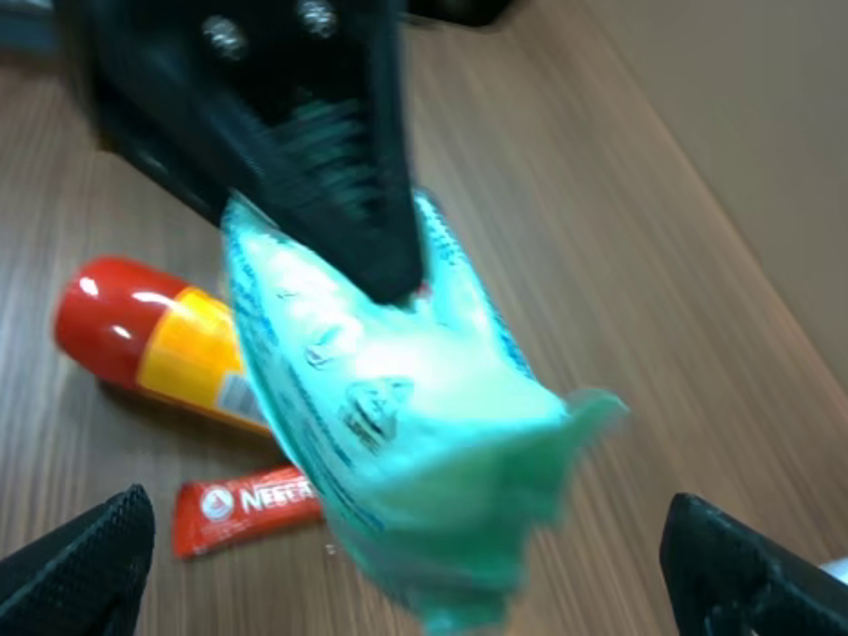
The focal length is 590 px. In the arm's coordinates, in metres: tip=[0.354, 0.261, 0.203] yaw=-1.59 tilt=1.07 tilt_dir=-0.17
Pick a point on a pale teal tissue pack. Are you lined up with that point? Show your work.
Pale teal tissue pack: at (424, 429)
Going straight down, the gripper lands at: (406, 524)
Error right in the image ≈ -0.004 m
Error up in the image ≈ 0.006 m
Image right, in the arm's axes = (cos(yaw), sin(yaw)) = (cos(-1.59), sin(-1.59)) = (-0.019, -1.000)
Image up, in the arm's axes = (-sin(yaw), cos(yaw)) = (1.000, -0.019)
Move = error right · image right + error up · image up = -0.004 · (-0.019, -1.000) + 0.006 · (1.000, -0.019) = (0.006, 0.004) m
New position = tip + move = (0.354, 0.261) + (0.006, 0.004) = (0.360, 0.265) m
Length of the move = √(0.006² + 0.004²) = 0.007 m
Lined up (within 0.02 m)? 0.007 < 0.02, so yes
